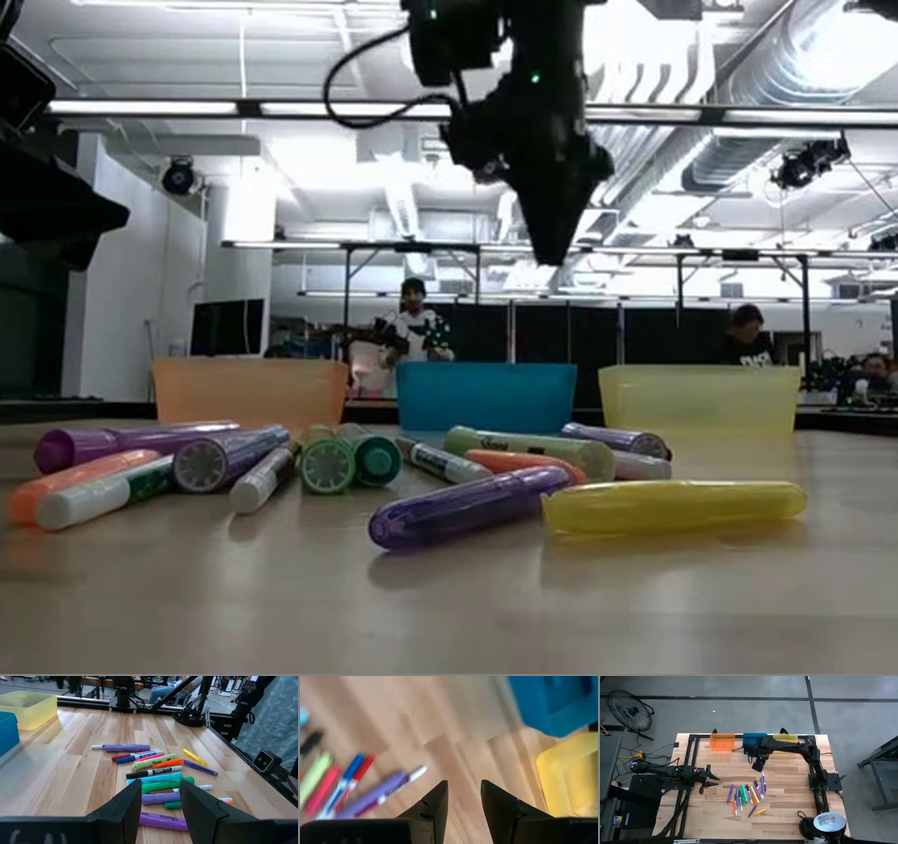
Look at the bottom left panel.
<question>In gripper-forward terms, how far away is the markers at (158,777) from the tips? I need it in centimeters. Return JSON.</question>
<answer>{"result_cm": 18.7}</answer>
